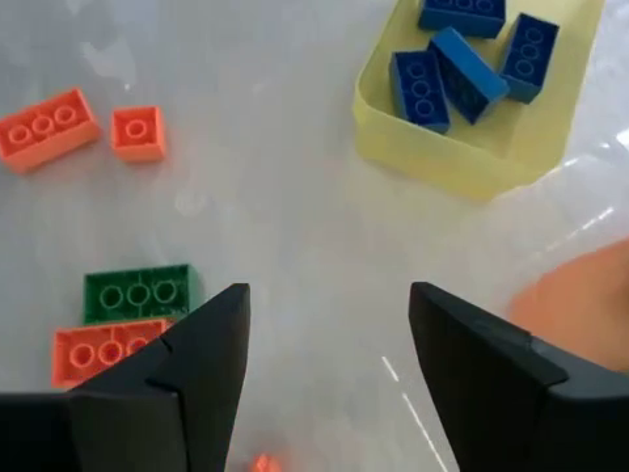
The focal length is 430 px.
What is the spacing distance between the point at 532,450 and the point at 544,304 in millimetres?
246

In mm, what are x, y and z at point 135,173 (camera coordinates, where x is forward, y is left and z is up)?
(299, 127, 44)

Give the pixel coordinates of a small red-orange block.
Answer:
(264,460)

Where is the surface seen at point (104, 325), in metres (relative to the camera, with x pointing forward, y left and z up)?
(0.244, 0.122, -0.052)

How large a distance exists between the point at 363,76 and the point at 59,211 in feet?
0.732

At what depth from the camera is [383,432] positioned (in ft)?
0.847

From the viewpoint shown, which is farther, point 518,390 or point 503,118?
point 503,118

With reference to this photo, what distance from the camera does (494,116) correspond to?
1.061 feet

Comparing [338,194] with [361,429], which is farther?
[338,194]

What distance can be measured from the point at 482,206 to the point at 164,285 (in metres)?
0.221

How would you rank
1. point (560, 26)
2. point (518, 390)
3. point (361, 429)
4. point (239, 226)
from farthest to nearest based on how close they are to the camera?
point (560, 26) > point (239, 226) > point (361, 429) > point (518, 390)

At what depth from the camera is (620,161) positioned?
322mm

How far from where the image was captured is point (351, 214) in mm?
299

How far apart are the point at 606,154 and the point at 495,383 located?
0.321 meters

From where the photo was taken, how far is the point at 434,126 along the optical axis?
0.294m

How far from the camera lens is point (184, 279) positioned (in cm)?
26.2

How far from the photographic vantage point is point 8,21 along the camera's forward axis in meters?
0.333

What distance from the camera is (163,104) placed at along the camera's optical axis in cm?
31.7
